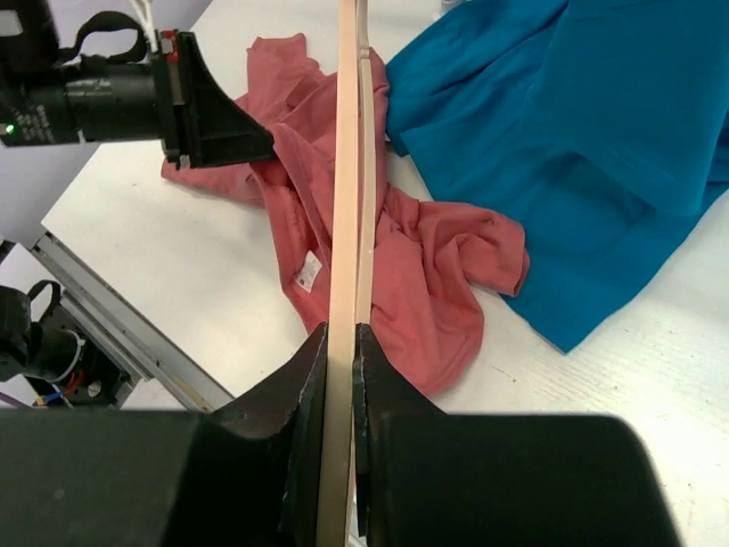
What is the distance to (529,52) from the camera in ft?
1.542

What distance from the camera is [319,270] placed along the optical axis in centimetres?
42.8

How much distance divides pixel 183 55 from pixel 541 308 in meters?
0.337

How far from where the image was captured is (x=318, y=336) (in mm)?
125

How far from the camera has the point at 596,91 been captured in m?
0.226

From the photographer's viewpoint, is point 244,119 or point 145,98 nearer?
point 145,98

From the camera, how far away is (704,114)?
8.15 inches

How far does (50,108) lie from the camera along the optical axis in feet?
0.988

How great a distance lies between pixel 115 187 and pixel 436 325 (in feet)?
1.908

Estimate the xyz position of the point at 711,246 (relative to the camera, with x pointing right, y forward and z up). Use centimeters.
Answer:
(26.8, 34.1, 2.6)

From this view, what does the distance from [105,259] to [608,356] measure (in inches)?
24.98

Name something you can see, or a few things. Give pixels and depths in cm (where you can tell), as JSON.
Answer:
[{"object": "t-shirt", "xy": [433, 285], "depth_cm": 39.7}, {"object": "hanger", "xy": [347, 171]}]

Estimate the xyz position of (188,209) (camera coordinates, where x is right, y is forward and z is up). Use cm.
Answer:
(-23.9, 60.1, 9.6)

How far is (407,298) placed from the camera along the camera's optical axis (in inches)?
14.83

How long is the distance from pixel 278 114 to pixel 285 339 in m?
0.300

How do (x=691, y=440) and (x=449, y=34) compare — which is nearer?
(x=691, y=440)

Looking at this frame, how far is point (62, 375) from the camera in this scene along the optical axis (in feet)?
1.762

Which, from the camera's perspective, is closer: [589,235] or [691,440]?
[691,440]
